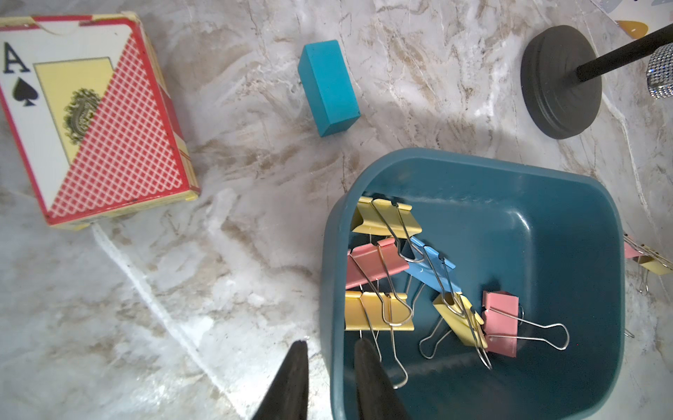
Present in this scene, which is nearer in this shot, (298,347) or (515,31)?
(298,347)

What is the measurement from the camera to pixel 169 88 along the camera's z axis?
14.8cm

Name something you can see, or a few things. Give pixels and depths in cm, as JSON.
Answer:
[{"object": "dark teal storage box", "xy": [546, 254], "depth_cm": 22.9}, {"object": "playing-card pack", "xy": [90, 119], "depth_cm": 12.0}, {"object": "bright teal block", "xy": [327, 87], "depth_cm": 15.6}]

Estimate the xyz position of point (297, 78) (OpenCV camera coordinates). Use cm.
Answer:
(-2.7, -9.6, 17.5)

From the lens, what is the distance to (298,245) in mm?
173

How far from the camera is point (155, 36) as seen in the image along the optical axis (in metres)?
0.146

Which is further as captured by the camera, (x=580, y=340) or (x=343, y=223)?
(x=580, y=340)

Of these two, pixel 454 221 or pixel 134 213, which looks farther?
pixel 454 221

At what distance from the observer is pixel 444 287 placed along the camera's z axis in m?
0.189

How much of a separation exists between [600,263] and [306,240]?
0.242 m

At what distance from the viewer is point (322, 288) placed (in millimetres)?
164

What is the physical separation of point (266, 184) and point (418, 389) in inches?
7.18

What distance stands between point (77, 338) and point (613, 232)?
0.373m

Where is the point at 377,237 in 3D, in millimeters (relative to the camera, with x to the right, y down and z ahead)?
(36, 15, 189)

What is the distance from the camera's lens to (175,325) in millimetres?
147

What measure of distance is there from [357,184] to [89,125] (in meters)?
0.138

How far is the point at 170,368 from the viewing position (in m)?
0.146

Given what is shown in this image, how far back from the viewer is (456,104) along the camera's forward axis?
224mm
